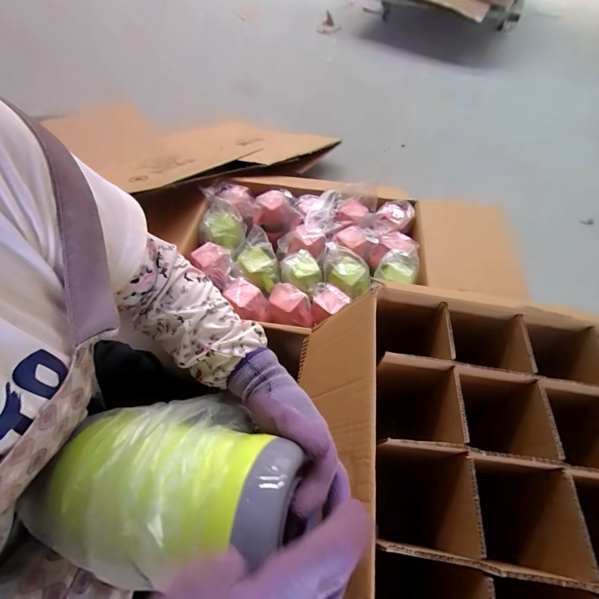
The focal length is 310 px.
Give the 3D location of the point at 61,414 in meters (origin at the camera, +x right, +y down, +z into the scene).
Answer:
(-0.181, 0.088, 0.234)

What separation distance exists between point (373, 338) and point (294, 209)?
1.584 feet

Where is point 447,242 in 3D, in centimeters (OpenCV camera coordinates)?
(51.6, -19.8, 106.9)

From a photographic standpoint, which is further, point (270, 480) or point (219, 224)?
point (219, 224)

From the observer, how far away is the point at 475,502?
316 mm

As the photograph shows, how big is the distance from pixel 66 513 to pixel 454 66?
8.760 ft

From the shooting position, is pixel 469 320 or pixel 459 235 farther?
pixel 459 235

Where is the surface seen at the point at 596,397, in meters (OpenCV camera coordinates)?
(0.398, 0.131, 0.411)

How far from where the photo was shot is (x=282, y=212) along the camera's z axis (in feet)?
2.598

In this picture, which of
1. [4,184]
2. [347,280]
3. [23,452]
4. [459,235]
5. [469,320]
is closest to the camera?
[4,184]

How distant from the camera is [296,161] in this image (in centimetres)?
109.8

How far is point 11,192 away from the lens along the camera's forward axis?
176 mm

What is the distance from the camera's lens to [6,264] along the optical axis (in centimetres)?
18.5

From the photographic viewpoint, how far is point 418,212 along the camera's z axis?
873mm

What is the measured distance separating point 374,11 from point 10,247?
2.412 m

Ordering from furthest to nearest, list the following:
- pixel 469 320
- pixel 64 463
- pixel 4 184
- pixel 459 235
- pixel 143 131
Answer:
pixel 143 131
pixel 459 235
pixel 469 320
pixel 64 463
pixel 4 184

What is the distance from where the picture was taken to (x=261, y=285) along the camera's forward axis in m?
0.717

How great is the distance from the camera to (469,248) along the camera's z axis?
1.050 metres

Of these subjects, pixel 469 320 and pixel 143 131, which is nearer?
pixel 469 320

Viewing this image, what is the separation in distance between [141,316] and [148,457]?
0.174 m

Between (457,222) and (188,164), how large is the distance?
87.9 centimetres

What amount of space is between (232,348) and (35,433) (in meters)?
0.165

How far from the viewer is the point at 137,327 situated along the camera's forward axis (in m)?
0.362
